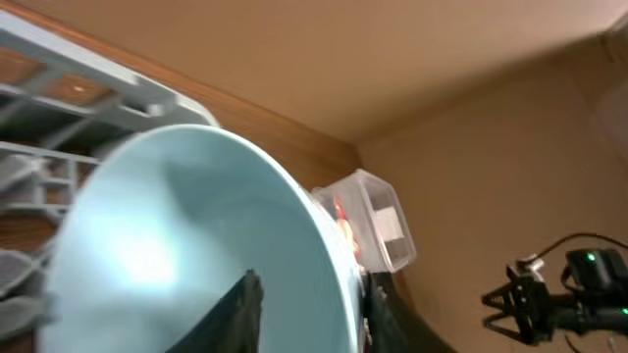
1. Left or right: which way must the jaws travel to line up with the grey pegged dishwasher rack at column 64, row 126?
Left.
2. How much further along its pointing direction must the tool tip go to reach the level of the grey pegged dishwasher rack?
Roughly 11 cm.
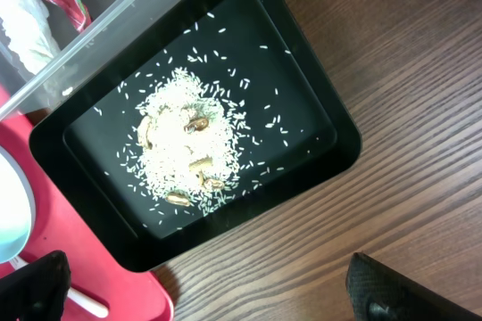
3. Left or right: which way must the jaws travel to line up with the white plastic fork?
Left.
4. How much further along its pointing direction must the tool tip go to reach the level of the white plastic fork?
Roughly 20 cm.
